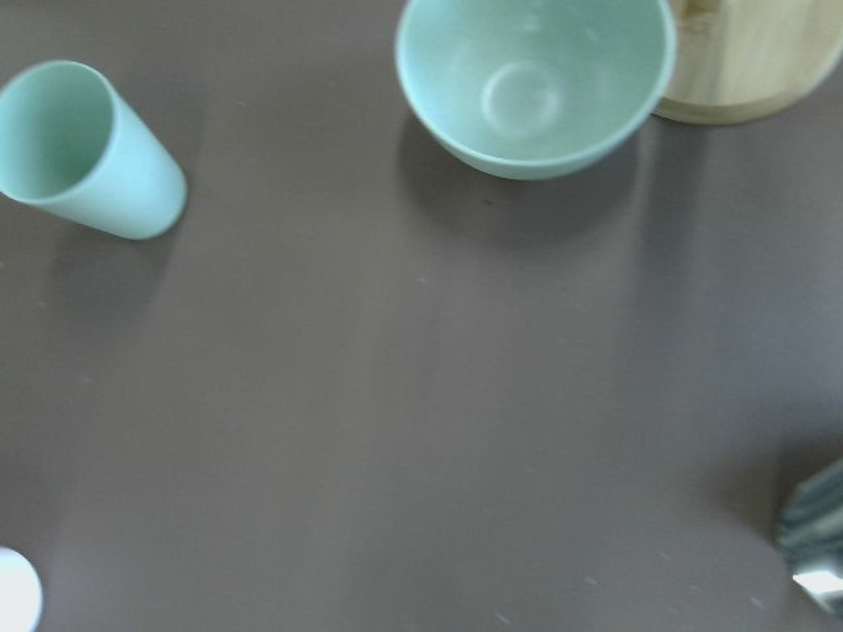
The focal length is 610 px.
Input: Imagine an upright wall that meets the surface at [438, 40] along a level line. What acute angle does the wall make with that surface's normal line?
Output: 63°
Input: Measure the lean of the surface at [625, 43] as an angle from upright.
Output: 31°
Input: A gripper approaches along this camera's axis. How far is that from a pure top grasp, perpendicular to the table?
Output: 15°
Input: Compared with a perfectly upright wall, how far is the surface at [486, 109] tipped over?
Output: 77°
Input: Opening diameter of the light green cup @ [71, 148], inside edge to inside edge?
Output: 74 mm
